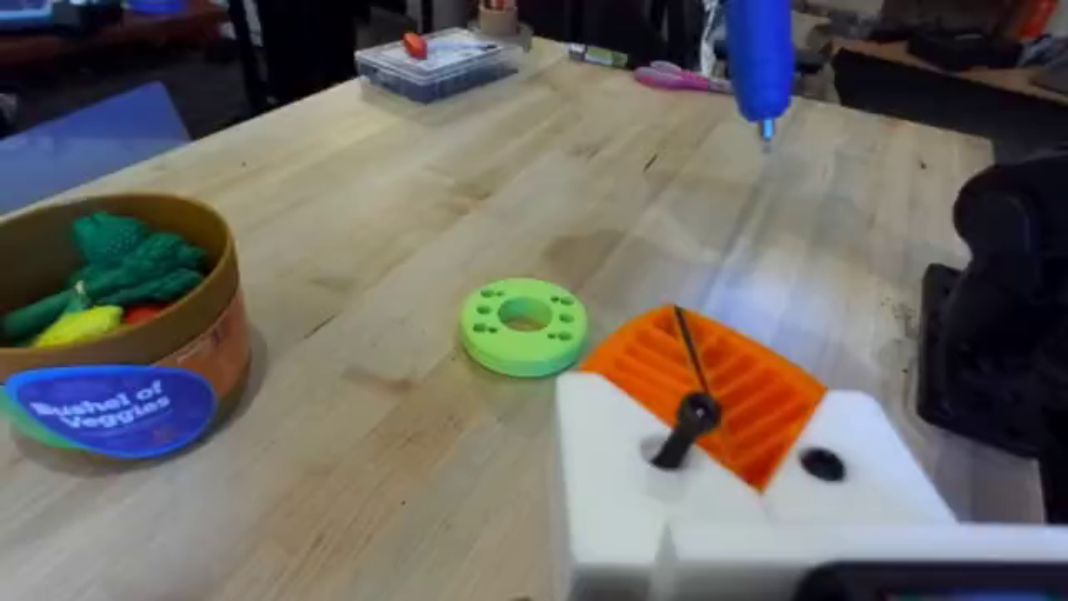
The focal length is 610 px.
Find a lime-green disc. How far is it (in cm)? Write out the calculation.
Location: (524, 324)
Edges: (461, 328), (586, 328)
Apparent span = 586 - 461 = 125 px
Physical span: about 8.4 cm
Depth = focal length * physical span / apparent span = 610 * 8.4 / 125 = 41.0 cm
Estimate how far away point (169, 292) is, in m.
0.32
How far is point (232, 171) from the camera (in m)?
0.59
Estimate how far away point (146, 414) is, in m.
0.30
